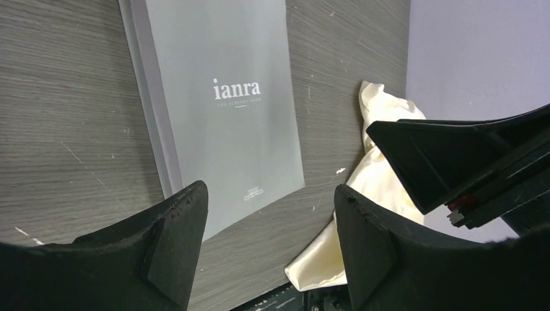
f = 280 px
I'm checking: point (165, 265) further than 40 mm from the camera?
Yes
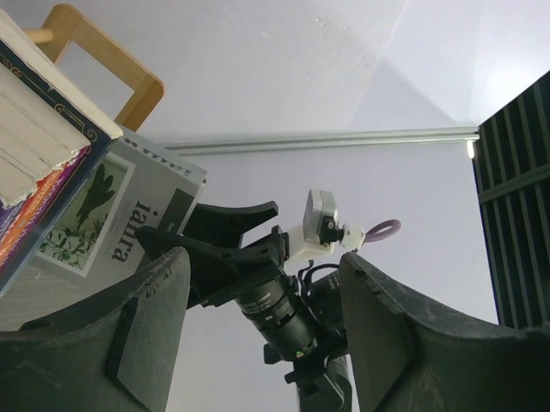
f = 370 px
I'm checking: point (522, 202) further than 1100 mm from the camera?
Yes
